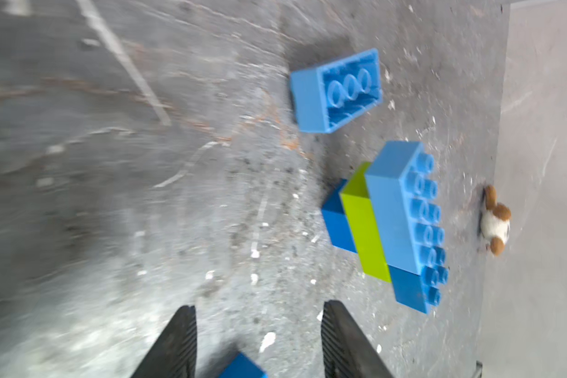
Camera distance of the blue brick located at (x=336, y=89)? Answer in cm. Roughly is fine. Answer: Around 17 centimetres.
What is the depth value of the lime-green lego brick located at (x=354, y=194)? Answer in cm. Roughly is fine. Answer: Around 17 centimetres.
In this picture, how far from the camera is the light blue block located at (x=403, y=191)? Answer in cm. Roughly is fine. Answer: Around 15 centimetres.
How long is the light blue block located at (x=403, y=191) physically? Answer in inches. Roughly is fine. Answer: Around 3 inches.
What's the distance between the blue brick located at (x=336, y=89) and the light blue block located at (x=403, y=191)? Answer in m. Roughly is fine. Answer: Around 0.06 metres.
